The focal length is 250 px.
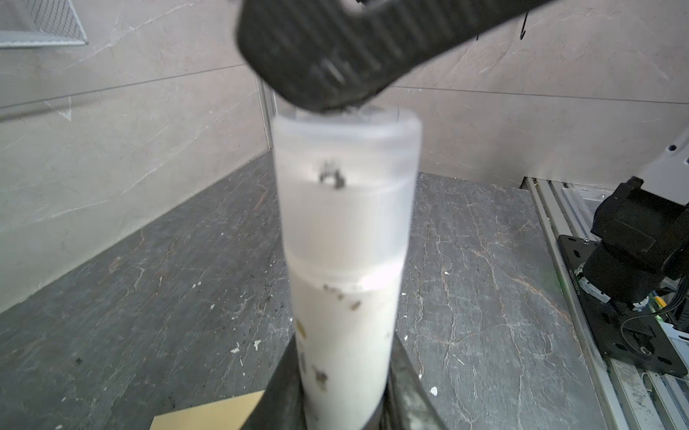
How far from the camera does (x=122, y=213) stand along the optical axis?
0.473m

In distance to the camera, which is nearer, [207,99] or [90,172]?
[90,172]

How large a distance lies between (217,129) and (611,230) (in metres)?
0.755

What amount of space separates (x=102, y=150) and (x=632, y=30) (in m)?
0.935

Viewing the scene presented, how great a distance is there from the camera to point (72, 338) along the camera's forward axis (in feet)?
1.026

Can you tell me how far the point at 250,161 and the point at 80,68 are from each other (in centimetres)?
37.0

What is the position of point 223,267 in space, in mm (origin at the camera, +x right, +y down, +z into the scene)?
(-194, 78, 396)

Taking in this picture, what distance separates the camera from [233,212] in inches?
20.04

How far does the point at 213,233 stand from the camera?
18.16 inches

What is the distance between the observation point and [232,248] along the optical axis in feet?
1.405

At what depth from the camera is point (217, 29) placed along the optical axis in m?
0.566

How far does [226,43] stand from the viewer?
0.594 m

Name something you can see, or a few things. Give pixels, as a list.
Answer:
- glue stick (344, 260)
- cap (346, 176)

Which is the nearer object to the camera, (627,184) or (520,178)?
(627,184)

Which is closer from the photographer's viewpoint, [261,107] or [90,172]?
[90,172]

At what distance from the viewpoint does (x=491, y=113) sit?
547mm

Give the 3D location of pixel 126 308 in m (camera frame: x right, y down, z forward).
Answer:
(-0.300, 0.119, 0.343)

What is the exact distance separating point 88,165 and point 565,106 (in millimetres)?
898
